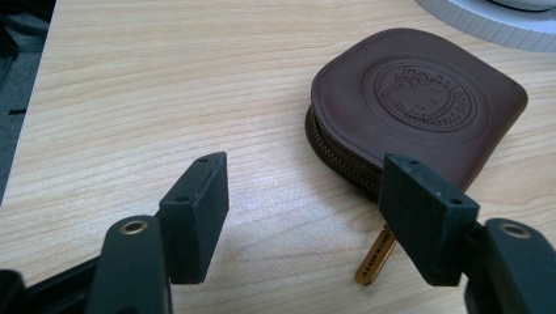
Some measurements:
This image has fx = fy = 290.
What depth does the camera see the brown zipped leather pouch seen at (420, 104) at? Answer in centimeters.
13.6cm from the camera.
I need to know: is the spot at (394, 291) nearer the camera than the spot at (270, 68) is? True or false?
True.
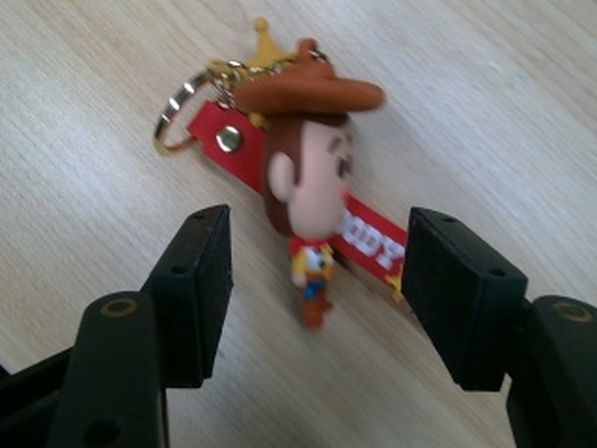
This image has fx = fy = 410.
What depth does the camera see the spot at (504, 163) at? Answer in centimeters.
12.9cm from the camera.
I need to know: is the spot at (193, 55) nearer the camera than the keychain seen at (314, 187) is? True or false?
False.
